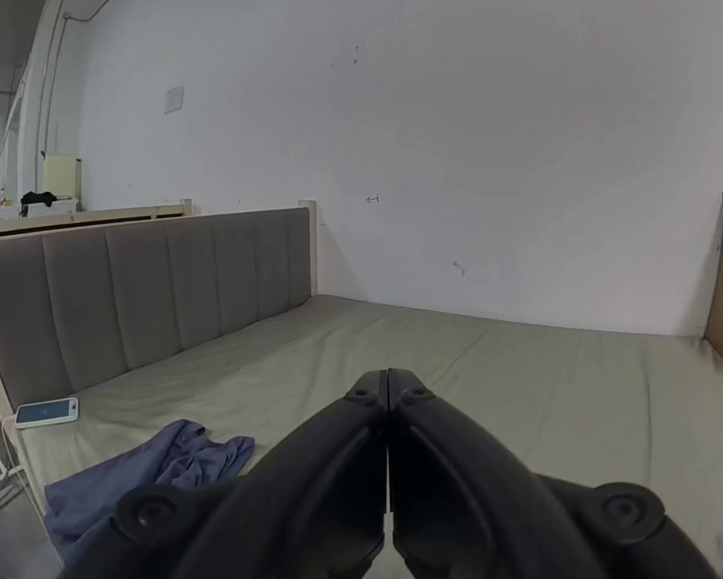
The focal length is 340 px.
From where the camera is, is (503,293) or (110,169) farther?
(110,169)

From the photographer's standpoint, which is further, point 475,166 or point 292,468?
point 475,166

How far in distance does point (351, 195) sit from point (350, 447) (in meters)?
1.230

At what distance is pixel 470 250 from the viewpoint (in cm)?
108.6

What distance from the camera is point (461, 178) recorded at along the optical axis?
1.035m

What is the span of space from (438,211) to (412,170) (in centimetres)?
17.1

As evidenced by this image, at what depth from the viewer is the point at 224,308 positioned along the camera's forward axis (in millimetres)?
972

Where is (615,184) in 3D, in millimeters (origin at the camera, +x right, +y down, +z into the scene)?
(787, -294, 805)

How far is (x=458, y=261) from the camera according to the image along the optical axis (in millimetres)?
1114

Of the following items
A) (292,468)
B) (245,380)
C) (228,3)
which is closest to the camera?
(292,468)

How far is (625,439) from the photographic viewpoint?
1.502 ft

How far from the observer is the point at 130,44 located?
1.844m

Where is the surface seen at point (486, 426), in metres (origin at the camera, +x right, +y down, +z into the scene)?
(0.224, 0.260, 0.572)

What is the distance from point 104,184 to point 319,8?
8.295 feet

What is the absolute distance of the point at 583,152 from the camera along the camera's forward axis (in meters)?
0.827

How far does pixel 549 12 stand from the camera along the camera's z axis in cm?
72.1

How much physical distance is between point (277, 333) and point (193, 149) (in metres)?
1.291

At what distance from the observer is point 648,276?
0.821 meters

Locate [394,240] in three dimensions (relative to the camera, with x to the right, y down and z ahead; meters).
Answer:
(0.118, -0.175, 1.207)

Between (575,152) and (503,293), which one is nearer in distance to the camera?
(575,152)

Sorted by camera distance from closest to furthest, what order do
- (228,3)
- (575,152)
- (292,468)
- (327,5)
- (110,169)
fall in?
1. (292,468)
2. (575,152)
3. (327,5)
4. (228,3)
5. (110,169)

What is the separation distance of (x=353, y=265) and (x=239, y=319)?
494 millimetres

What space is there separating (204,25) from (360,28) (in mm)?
1113
